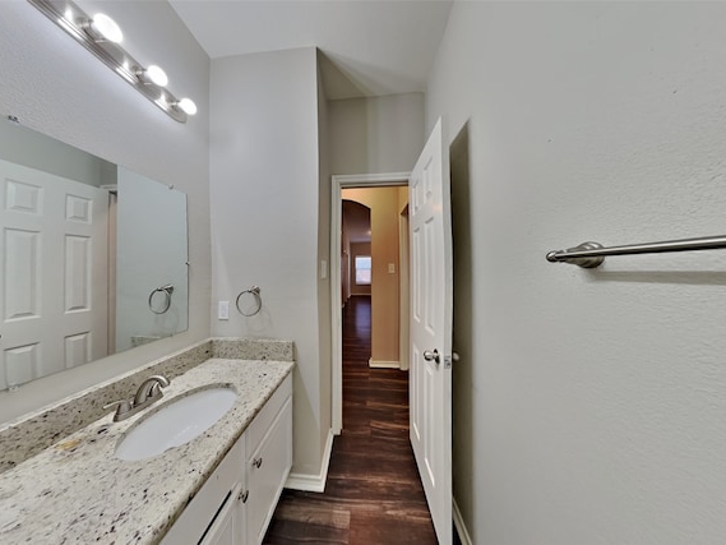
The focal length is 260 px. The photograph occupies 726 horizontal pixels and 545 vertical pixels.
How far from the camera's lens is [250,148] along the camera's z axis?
4.93 feet

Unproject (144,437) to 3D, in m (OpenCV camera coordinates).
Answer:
(-0.79, 0.59, 0.89)

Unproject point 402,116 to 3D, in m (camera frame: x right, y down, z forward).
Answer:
(0.29, -1.18, 1.97)

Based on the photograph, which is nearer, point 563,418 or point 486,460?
point 563,418

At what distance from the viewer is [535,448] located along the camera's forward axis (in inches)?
28.8

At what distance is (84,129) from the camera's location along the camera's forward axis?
2.84ft

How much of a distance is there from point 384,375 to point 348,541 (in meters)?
1.73

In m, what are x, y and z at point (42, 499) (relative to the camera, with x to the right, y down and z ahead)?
(-0.75, 0.53, 0.56)

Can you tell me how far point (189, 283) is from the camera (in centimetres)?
136

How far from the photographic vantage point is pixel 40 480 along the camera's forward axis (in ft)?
2.00

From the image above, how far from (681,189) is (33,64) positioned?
1.59m

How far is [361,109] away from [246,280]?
60.9 inches

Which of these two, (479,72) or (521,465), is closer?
(521,465)

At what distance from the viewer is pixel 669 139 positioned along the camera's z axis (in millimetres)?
421

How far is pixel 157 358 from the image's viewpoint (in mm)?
1153

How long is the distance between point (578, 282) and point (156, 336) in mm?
1551

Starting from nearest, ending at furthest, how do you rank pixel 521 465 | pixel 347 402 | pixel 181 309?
pixel 521 465 → pixel 181 309 → pixel 347 402

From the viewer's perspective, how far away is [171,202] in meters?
1.24

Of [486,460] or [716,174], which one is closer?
[716,174]

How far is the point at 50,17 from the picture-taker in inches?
30.2

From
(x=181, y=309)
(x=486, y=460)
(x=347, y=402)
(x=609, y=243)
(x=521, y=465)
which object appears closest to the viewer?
(x=609, y=243)

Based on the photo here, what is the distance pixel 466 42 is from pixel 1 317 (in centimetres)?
189

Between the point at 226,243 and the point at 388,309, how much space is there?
214cm
